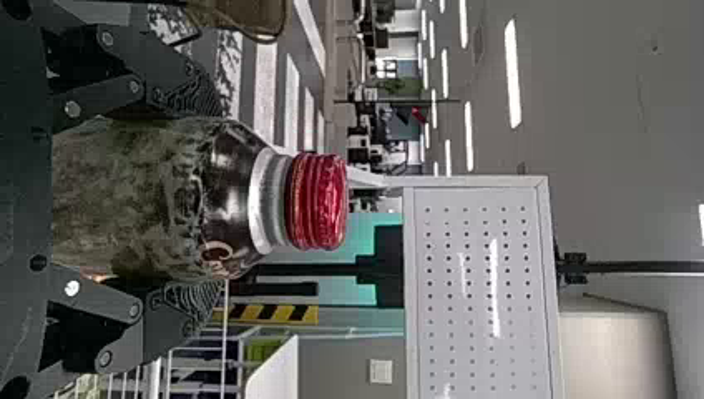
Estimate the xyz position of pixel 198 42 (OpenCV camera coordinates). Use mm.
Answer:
(-1045, -1058, 2428)

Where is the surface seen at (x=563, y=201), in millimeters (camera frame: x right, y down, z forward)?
(1800, 33, 3042)

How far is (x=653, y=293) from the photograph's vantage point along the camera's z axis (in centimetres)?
201.9

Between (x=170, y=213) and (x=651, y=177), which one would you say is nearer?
(x=170, y=213)

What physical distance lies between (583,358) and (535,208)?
197.5 centimetres

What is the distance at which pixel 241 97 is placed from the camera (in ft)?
10.231

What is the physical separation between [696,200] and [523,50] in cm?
281.0

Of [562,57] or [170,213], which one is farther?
[562,57]

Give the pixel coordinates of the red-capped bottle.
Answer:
(223,197)

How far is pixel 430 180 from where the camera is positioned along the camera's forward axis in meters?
0.490

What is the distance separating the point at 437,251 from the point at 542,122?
3650 mm

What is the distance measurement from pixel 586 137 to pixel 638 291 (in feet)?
4.004

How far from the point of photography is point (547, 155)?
3404mm

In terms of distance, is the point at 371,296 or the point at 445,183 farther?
the point at 371,296

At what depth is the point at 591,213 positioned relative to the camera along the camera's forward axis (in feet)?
8.740

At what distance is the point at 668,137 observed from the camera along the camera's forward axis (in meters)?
2.006

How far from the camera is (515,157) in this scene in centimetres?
417.5

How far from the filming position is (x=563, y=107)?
3.144 m
